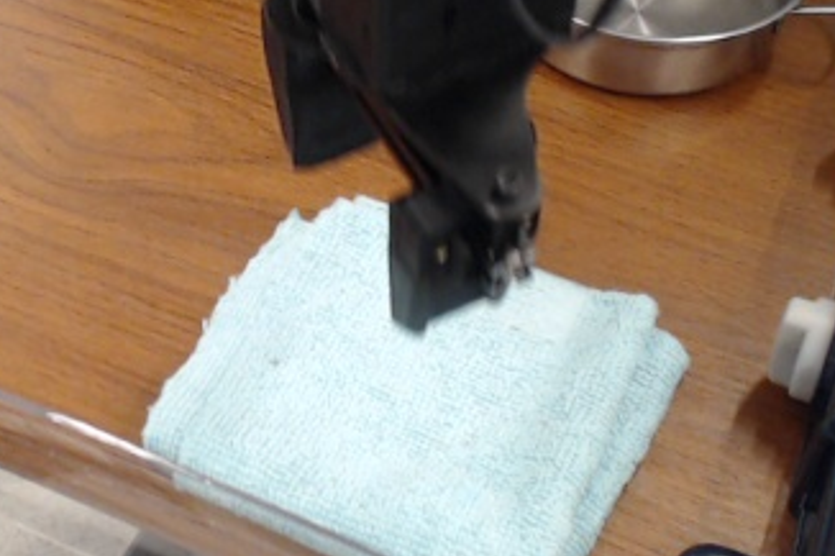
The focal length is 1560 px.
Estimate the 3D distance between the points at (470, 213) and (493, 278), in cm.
1.4
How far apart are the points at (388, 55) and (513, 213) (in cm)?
4.0
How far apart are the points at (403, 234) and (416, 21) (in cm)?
4.7
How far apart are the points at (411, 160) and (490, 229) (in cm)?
3.0
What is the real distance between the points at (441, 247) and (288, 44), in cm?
6.6
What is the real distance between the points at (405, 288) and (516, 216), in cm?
4.8
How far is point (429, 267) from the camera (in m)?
0.318
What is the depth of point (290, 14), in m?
0.352
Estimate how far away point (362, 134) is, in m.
0.389
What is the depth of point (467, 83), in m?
0.316
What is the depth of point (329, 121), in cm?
37.9
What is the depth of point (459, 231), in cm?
31.2
